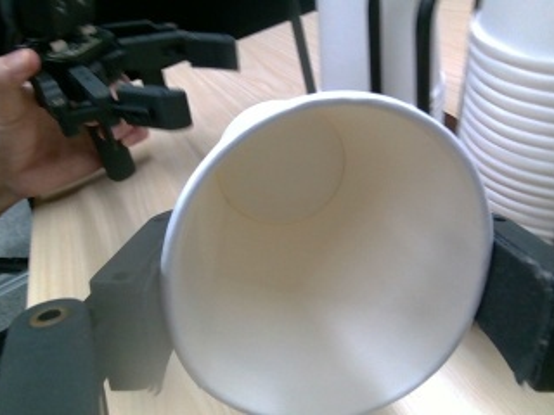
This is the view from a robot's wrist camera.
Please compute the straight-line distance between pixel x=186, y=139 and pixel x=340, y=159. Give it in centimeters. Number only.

23.3

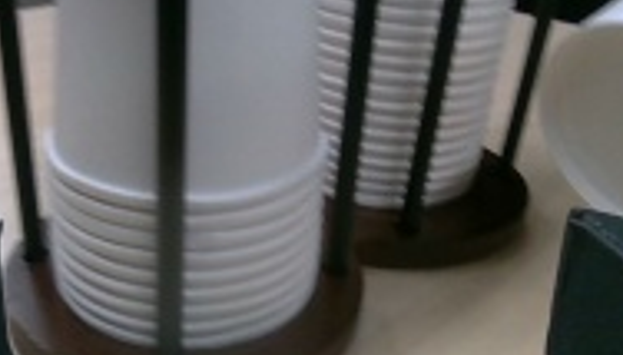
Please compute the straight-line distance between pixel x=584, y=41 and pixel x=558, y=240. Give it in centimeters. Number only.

11.7

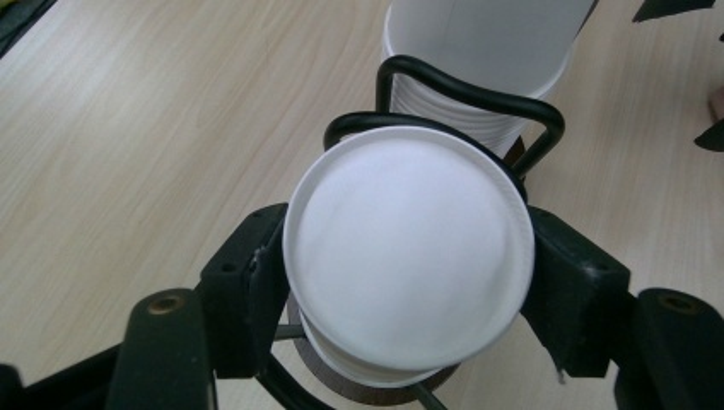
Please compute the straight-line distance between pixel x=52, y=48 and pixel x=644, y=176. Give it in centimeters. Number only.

45.1

